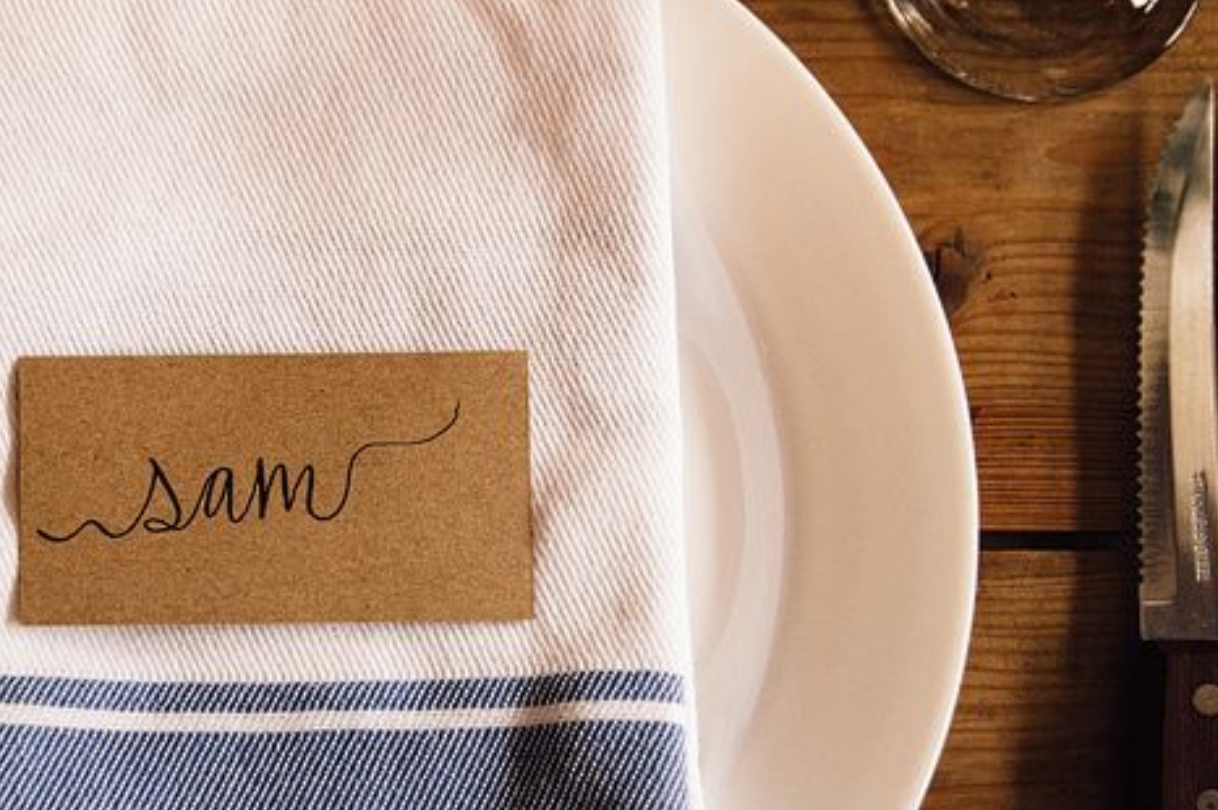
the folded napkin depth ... 461 mm.
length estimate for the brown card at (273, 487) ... 96 mm.
